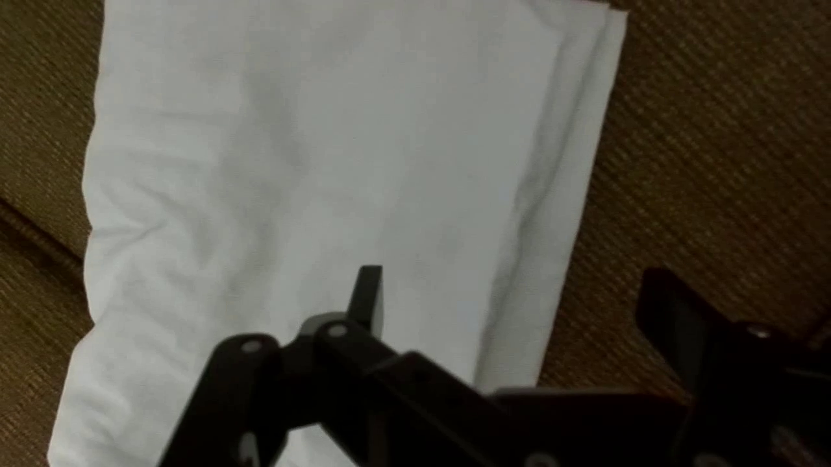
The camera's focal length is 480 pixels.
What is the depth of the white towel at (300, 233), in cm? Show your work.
Physical span ~ 19.8 cm
Edge pixels: (92, 233), (574, 233)
Apparent span = 574 - 92 = 482 px
Distance = focal length * physical span / apparent span = 480 * 19.8 / 482 = 19.7 cm
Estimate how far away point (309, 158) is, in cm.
18.8
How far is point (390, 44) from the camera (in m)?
0.18
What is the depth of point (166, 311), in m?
0.20
